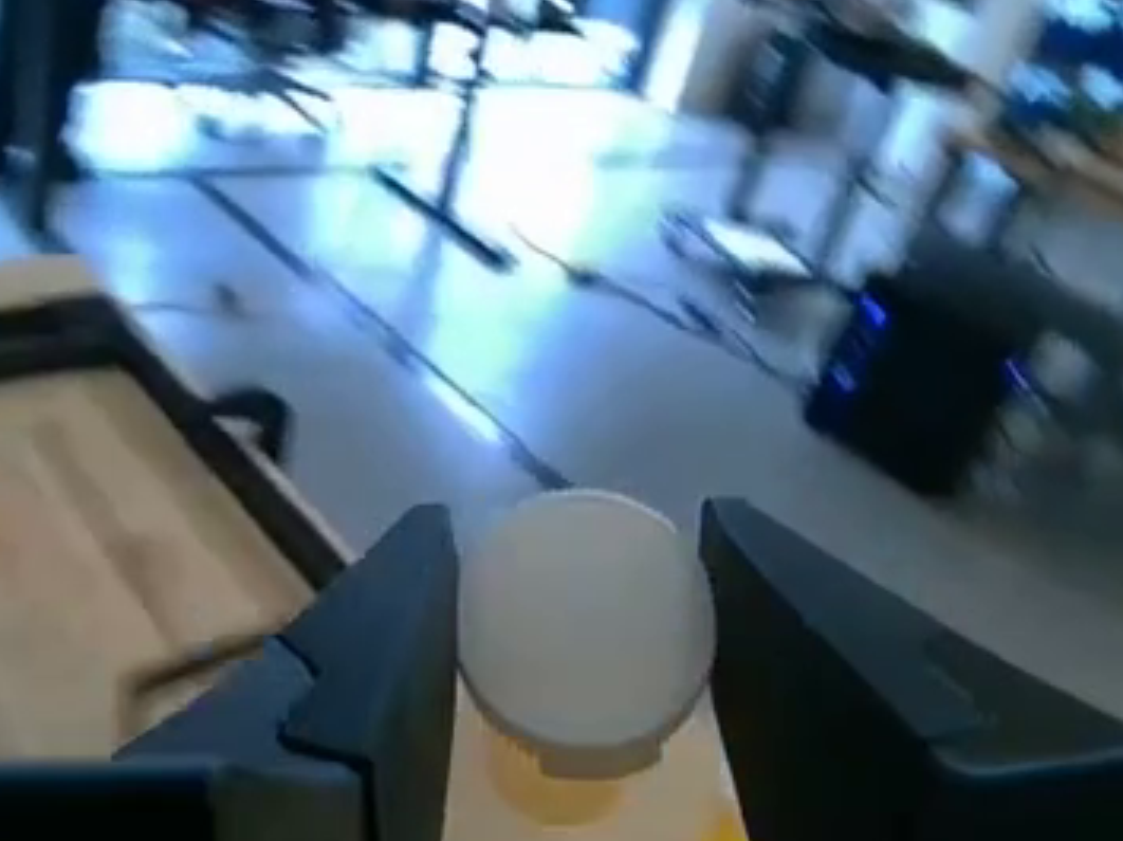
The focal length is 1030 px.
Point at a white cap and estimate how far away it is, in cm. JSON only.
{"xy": [582, 579], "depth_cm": 9.9}
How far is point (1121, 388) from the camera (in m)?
2.788
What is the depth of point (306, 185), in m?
3.503
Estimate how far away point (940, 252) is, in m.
2.849
